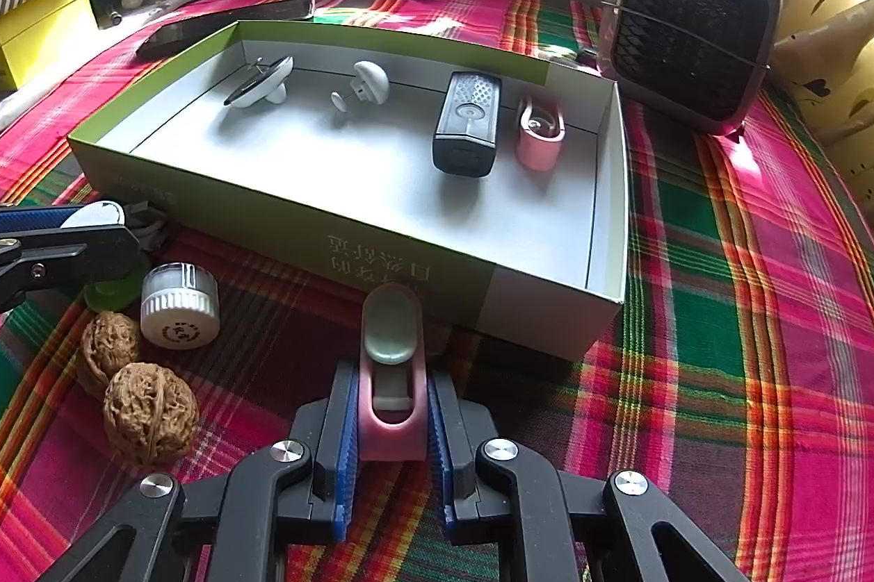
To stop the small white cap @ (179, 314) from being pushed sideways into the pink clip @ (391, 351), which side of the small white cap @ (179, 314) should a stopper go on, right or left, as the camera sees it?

right

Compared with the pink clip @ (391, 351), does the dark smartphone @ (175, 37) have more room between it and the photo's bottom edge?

yes

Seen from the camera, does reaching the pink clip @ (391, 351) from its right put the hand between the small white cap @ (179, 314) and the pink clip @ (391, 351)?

no

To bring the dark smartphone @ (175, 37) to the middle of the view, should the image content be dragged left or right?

right

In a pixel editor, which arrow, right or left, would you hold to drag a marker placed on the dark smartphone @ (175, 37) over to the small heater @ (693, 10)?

right

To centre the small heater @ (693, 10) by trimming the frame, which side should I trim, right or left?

left

